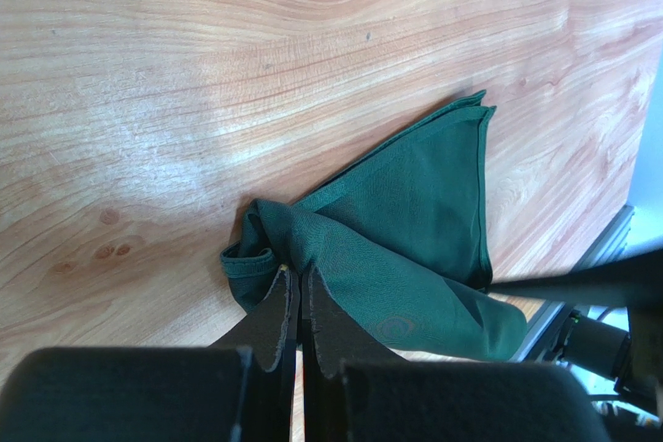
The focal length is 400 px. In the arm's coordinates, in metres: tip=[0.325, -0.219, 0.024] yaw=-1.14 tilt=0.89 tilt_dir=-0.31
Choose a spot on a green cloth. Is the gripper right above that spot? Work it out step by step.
Green cloth: pixel (385, 228)
Going straight down, the gripper lands at: (272, 262)
Gap right in the image ≈ 0.071 m
Gap up in the image ≈ 0.003 m
Image right, in the arm's axes = (cos(yaw), sin(yaw)) = (cos(-1.14), sin(-1.14)) = (0.418, -0.909)
Image up, in the arm's axes = (-sin(yaw), cos(yaw)) = (0.909, 0.418)
Move = gap right · image right + gap up · image up = 0.071 · (0.418, -0.909) + 0.003 · (0.909, 0.418) = (0.032, -0.063) m
New position = tip + move = (0.325, -0.219) + (0.032, -0.063) = (0.357, -0.282) m
Distance to move = √(0.032² + (-0.063)²) = 0.071 m
Lined up (within 0.02 m)? 0.071 ≥ 0.02, so no
